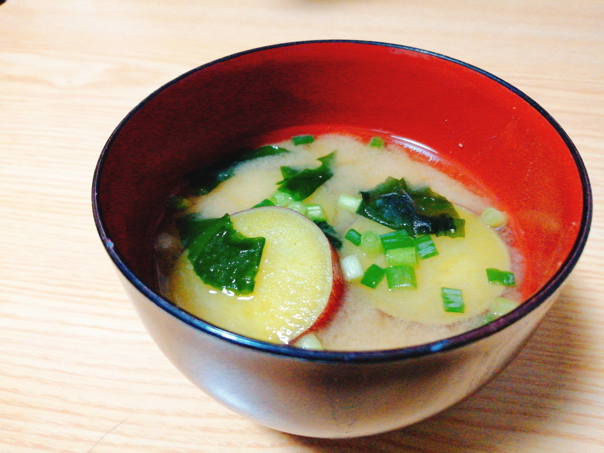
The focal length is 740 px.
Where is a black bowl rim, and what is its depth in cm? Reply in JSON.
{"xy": [353, 354], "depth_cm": 14.0}
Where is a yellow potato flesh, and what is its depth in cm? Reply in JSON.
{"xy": [441, 274], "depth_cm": 19.9}
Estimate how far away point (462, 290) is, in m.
0.196
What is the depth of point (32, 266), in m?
0.229
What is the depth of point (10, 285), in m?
0.224
